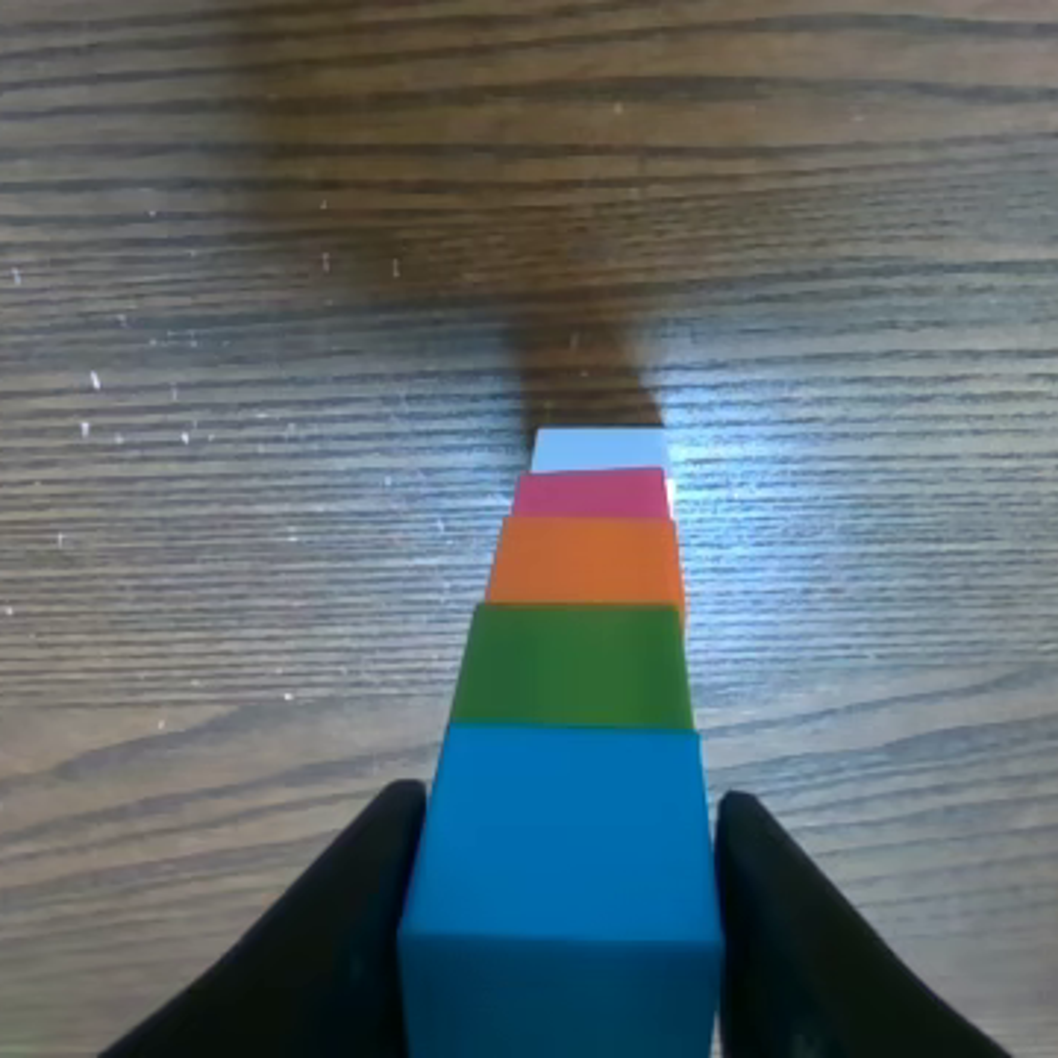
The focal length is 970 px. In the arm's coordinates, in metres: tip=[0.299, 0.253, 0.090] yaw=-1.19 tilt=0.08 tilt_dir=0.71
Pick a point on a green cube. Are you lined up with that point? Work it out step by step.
Green cube: at (568, 662)
Where the gripper would land: (566, 835)
Error right in the image ≈ 0.000 m
Error up in the image ≈ 0.015 m
Image right, in the arm's axes = (cos(yaw), sin(yaw)) = (cos(-1.19), sin(-1.19)) = (0.372, -0.928)
Image up, in the arm's axes = (-sin(yaw), cos(yaw)) = (0.928, 0.372)
Move = error right × image right + error up × image up = 0.000 × (0.372, -0.928) + 0.015 × (0.928, 0.372) = (0.014, 0.006) m
New position = tip + move = (0.299, 0.253) + (0.014, 0.006) = (0.313, 0.259) m
Distance to move = √(0.014² + 0.006²) = 0.015 m
Lined up (within 0.02 m)? 0.015 < 0.02, so yes
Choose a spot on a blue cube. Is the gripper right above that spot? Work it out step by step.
Blue cube: at (565, 839)
Where the gripper would land: (566, 835)
Error right in the image ≈ 0.001 m
Error up in the image ≈ 0.013 m
Image right, in the arm's axes = (cos(yaw), sin(yaw)) = (cos(-1.19), sin(-1.19)) = (0.372, -0.928)
Image up, in the arm's axes = (-sin(yaw), cos(yaw)) = (0.928, 0.372)
Move = error right × image right + error up × image up = 0.001 × (0.372, -0.928) + 0.013 × (0.928, 0.372) = (0.012, 0.004) m
New position = tip + move = (0.299, 0.253) + (0.012, 0.004) = (0.311, 0.257) m
Distance to move = √(0.012² + 0.004²) = 0.013 m
Lined up (within 0.02 m)? 0.013 < 0.02, so yes
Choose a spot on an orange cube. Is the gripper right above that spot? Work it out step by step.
Orange cube: at (589, 559)
Where the gripper would land: (566, 835)
Error right in the image ≈ 0.002 m
Error up in the image ≈ 0.015 m
Image right, in the arm's axes = (cos(yaw), sin(yaw)) = (cos(-1.19), sin(-1.19)) = (0.372, -0.928)
Image up, in the arm's axes = (-sin(yaw), cos(yaw)) = (0.928, 0.372)
Move = error right × image right + error up × image up = 0.002 × (0.372, -0.928) + 0.015 × (0.928, 0.372) = (0.015, 0.004) m
New position = tip + move = (0.299, 0.253) + (0.015, 0.004) = (0.314, 0.257) m
Distance to move = √(0.015² + 0.004²) = 0.016 m
Lined up (within 0.02 m)? 0.016 < 0.02, so yes
